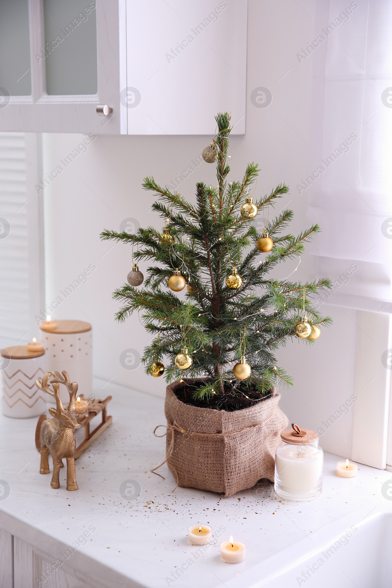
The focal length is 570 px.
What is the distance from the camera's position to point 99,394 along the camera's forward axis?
1.45m

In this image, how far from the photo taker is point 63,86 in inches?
39.3

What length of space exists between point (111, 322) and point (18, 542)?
0.73m

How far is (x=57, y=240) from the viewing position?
1.66 m

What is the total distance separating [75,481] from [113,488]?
2.6 inches

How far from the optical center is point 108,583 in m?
0.74

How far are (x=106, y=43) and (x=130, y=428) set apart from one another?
0.76m

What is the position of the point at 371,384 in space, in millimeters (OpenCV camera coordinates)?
(320, 166, 1033)

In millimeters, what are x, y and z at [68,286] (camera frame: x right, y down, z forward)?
(-372, -23, 1653)

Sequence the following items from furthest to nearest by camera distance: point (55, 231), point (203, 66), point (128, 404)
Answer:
point (55, 231), point (128, 404), point (203, 66)

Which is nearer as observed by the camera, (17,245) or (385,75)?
(385,75)

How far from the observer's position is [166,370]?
90 cm

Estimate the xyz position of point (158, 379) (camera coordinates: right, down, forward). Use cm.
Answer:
(-9, 22, 142)

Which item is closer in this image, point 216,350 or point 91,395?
point 216,350

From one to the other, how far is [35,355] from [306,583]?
76 centimetres

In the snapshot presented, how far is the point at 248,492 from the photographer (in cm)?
96

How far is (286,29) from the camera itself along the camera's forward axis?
1.05 meters

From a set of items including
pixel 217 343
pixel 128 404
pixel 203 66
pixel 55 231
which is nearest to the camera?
pixel 217 343

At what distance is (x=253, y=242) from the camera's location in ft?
3.47

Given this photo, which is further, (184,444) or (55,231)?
(55,231)

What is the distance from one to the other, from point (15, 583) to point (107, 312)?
2.52 feet

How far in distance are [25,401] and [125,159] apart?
0.63 m

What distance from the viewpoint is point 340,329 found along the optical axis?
41.8 inches
